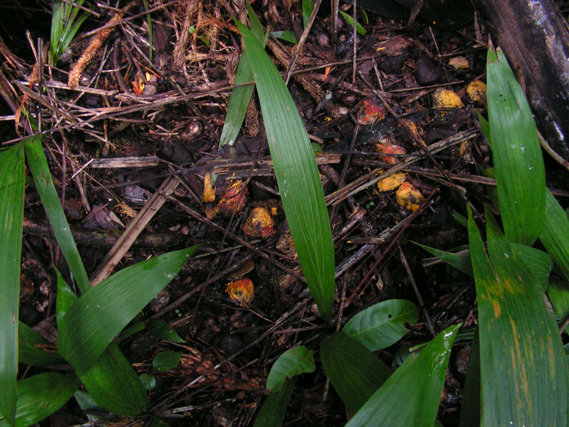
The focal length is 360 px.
distance from camera to the red and yellow palm fruit at 233,198:
395 mm.
the broad green leaf at 296,176 camera range:
328 mm.
depth to the spot at 458,184:
405 mm.
the spot at 353,55 z-depth:
439 mm.
direct distance the spot at 353,55–the red and yellow palm fruit at 233,198:
230 mm.
